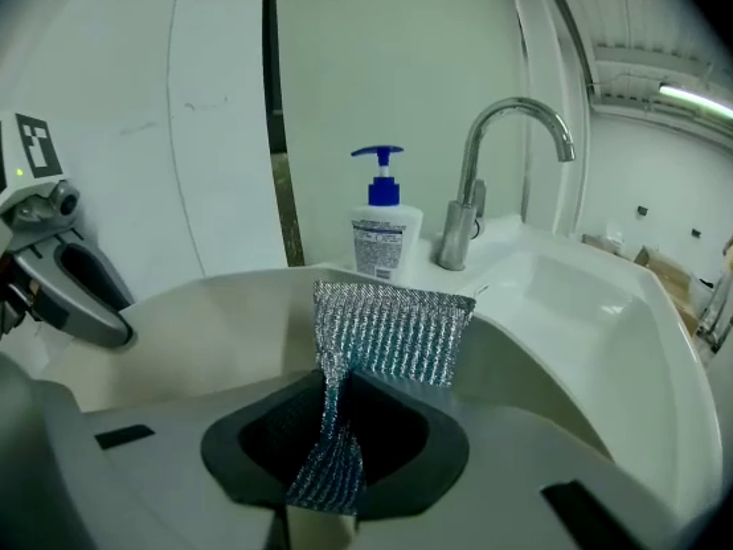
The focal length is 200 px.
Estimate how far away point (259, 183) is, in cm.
19.0
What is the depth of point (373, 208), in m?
0.181
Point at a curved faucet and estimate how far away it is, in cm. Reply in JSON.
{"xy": [461, 209], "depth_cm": 27.2}
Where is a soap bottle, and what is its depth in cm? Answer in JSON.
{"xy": [387, 226], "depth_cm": 17.8}
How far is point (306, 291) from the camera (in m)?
0.167
